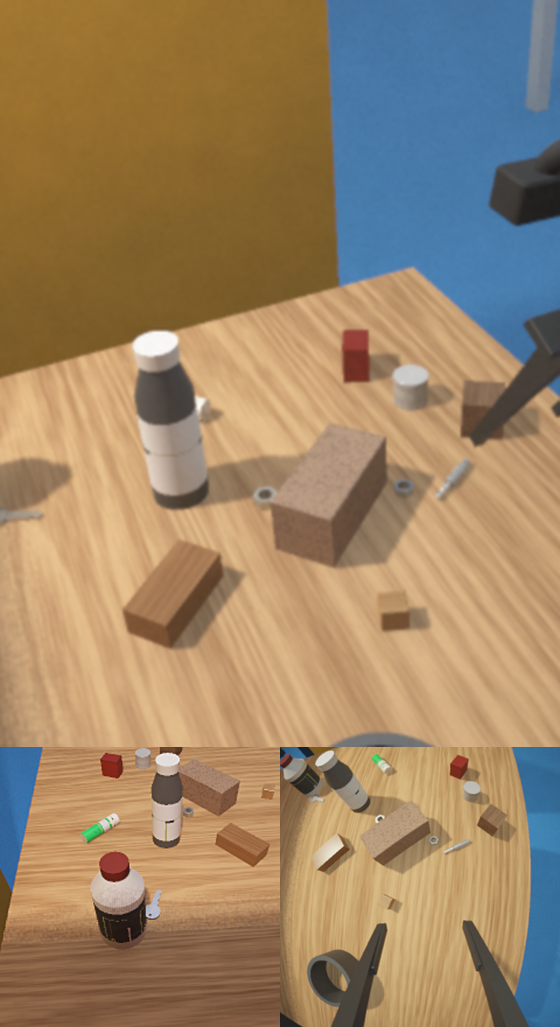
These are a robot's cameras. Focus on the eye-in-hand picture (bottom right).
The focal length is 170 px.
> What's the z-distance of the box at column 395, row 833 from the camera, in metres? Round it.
0.23 m.
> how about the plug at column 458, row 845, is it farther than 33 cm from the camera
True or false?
False.
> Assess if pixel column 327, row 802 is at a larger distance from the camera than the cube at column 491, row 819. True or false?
True.
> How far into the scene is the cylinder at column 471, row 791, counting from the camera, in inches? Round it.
10 in.
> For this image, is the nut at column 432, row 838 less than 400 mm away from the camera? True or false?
True.
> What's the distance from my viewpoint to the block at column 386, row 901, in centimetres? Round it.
25 cm.
